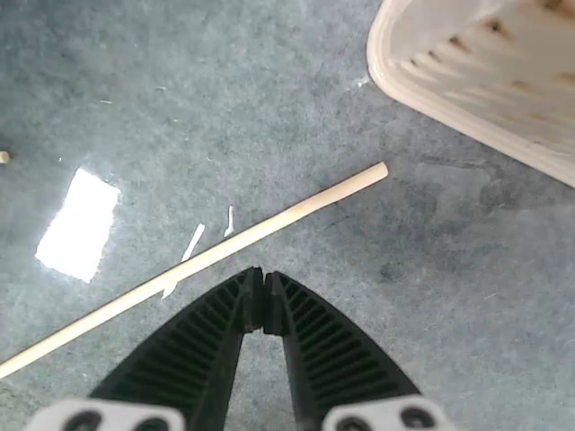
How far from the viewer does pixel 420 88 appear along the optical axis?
0.148 meters

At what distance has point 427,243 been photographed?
6.45 inches

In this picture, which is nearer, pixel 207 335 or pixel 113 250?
pixel 207 335

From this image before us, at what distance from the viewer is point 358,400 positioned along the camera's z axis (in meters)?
0.082

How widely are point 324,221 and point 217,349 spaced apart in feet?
0.258

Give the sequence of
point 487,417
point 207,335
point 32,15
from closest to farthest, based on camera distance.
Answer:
point 207,335 < point 32,15 < point 487,417

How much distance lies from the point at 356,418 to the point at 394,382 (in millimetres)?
15

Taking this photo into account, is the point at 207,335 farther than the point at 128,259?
No

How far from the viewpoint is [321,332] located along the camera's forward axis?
103 millimetres

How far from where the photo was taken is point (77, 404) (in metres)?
0.073

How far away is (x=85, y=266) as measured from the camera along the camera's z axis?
165 mm

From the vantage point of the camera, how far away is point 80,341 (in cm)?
17.2

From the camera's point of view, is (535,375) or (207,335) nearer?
(207,335)

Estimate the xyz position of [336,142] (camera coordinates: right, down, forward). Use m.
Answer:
(0.016, -0.028, 0.155)

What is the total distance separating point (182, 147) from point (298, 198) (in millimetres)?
49

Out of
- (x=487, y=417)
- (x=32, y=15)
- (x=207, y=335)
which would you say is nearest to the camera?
(x=207, y=335)

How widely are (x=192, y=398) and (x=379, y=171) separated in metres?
0.107

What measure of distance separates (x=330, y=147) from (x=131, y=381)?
105 millimetres

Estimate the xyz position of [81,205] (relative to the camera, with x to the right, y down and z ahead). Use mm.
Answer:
(-84, -4, 160)

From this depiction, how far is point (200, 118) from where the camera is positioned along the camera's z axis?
0.153 m

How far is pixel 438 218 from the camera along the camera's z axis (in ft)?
0.530

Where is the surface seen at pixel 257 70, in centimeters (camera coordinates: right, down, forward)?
(-1.4, -5.4, 15.0)

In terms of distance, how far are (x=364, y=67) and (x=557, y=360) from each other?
148mm
